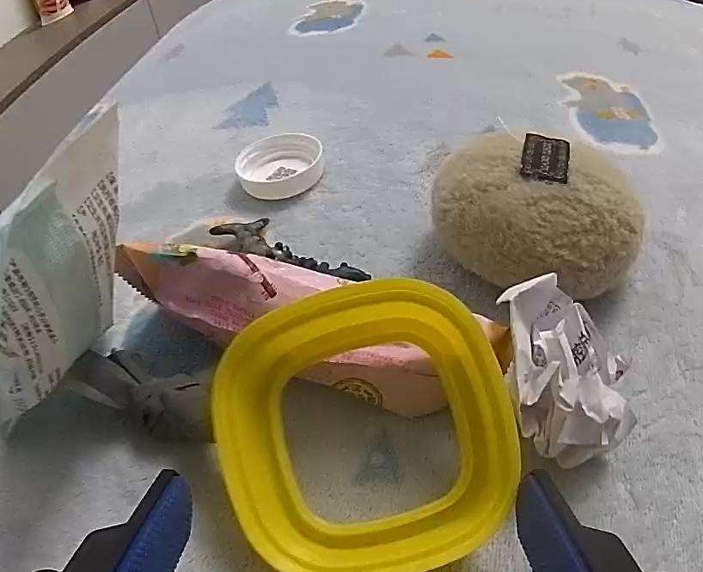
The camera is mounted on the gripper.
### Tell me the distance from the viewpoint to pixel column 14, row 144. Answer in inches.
Looks like 24.1 in.

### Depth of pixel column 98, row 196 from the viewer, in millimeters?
Its depth is about 124 mm.

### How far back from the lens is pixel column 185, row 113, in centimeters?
I'd estimate 30.2 cm.

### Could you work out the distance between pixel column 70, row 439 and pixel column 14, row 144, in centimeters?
Straight line: 64.2 cm.

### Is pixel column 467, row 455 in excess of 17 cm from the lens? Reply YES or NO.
NO

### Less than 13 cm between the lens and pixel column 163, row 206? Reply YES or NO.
NO

